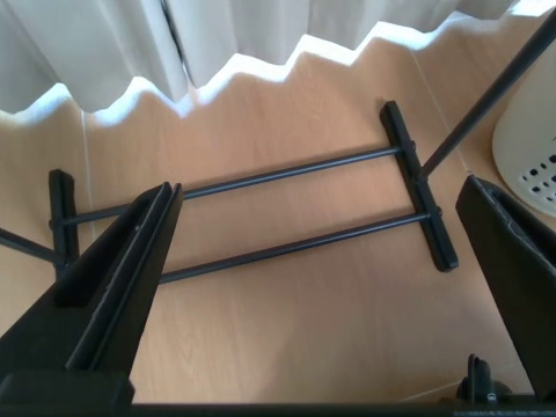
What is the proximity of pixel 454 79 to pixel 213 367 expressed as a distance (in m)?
0.88

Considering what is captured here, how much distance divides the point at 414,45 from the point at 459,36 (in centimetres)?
13.5

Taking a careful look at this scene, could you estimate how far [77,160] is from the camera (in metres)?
0.86

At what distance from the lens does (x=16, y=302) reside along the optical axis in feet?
2.48

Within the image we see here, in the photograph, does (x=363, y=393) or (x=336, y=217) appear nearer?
(x=363, y=393)

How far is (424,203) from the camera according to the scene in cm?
79.3

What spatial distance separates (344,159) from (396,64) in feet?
1.06

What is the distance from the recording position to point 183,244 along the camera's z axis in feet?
2.62

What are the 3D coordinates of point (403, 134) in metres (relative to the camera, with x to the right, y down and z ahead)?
(0.285, -0.167, 0.850)

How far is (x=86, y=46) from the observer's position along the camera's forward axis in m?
0.74

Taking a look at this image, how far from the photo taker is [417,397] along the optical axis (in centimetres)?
68.1

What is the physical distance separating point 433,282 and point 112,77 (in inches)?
32.07

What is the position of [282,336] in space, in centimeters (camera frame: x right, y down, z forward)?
(0.8, 24.8, 73.5)

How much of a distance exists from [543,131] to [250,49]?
0.64 meters

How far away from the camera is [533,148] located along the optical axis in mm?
711

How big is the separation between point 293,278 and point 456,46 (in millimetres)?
754

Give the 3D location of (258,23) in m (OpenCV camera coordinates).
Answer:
(-0.041, -0.396, 0.810)

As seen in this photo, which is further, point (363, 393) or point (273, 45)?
point (273, 45)

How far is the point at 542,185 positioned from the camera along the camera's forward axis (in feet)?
2.42

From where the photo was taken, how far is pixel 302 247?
782 millimetres

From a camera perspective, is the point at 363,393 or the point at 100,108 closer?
the point at 363,393
